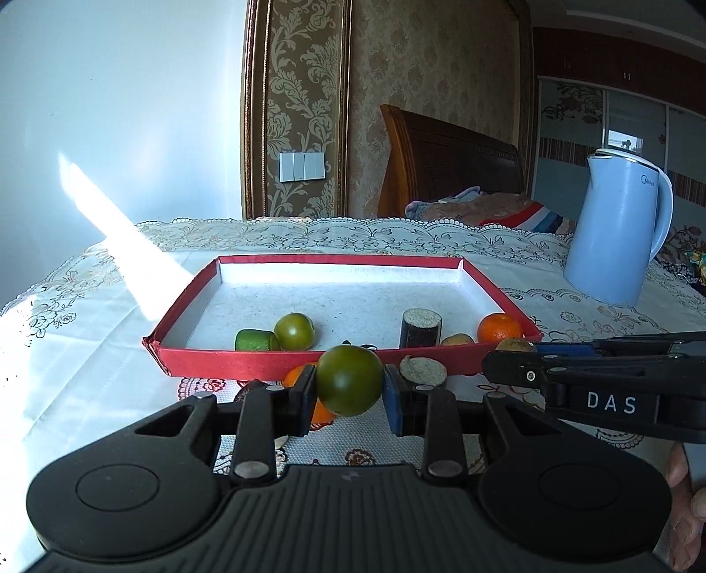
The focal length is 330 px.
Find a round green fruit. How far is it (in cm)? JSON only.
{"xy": [349, 373], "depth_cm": 13.5}
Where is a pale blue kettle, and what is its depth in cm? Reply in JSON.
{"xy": [623, 223], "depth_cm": 35.3}
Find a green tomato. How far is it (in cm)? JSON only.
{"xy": [295, 333], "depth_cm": 26.1}
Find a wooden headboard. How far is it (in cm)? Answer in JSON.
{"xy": [437, 160], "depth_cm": 140.3}
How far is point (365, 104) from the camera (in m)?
1.130
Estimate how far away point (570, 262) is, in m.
0.453
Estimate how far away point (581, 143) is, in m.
2.588
